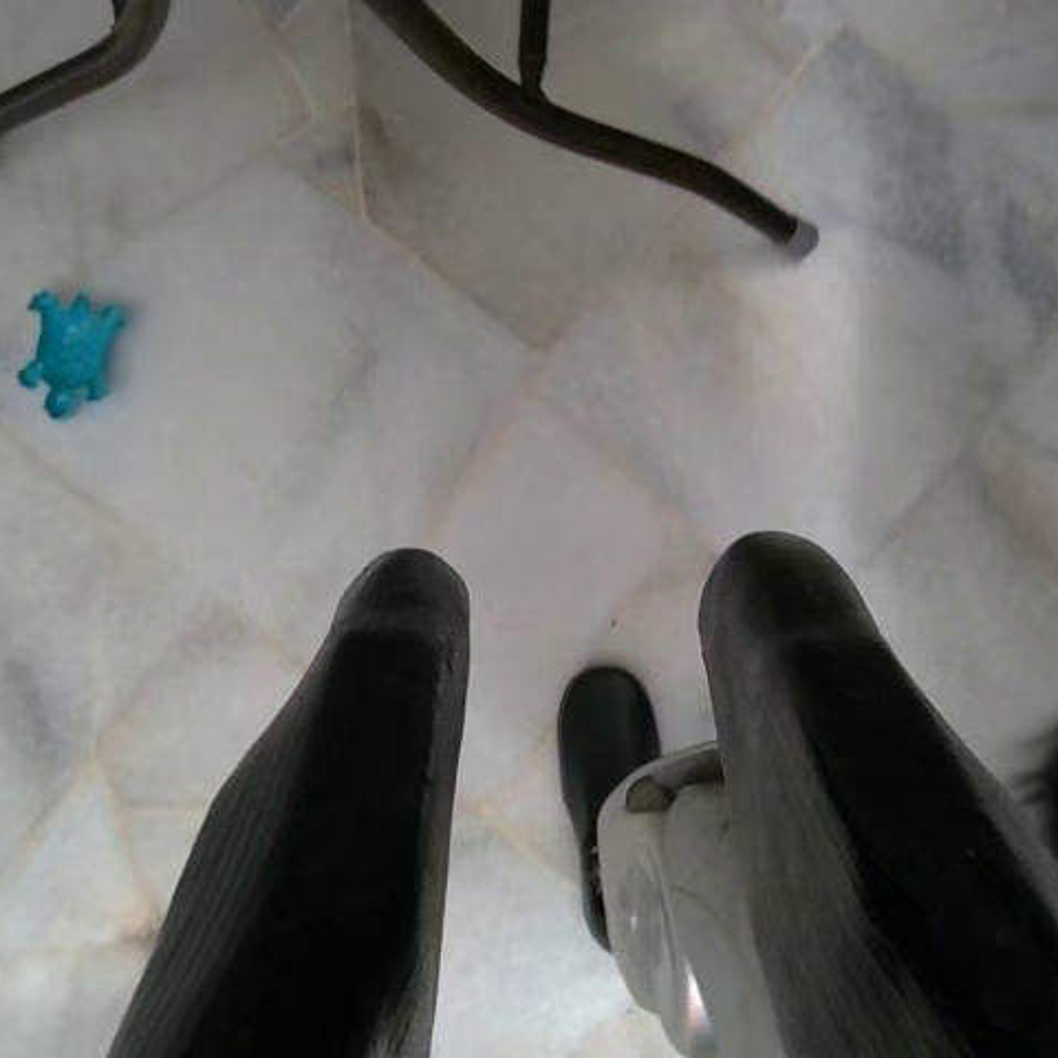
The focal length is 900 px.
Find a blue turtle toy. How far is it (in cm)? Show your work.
Pixel: (76, 353)
Edge pixels: (49, 416), (85, 291)
Size in the image = sqrt((85 - 49)**2 + (416 - 291)**2) = 130 px
Actual size ~ 9.1 cm
Distance from the camera = focal length * actual size / size in the image = 900 * 9.1 / 130 = 63.0 cm
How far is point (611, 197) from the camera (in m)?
0.638
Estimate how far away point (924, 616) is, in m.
0.622
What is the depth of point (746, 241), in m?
0.635
